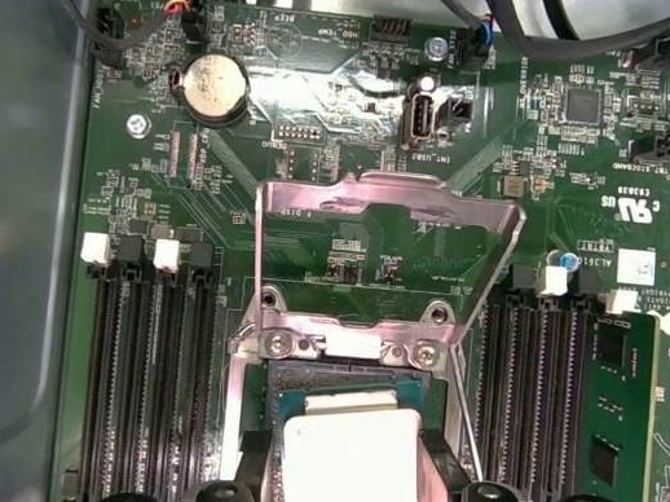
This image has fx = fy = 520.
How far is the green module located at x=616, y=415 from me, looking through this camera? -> I'd say 153 mm.
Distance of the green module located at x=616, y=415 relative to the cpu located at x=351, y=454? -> Estimated: 78 mm.
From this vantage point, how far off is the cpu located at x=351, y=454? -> 151 mm.
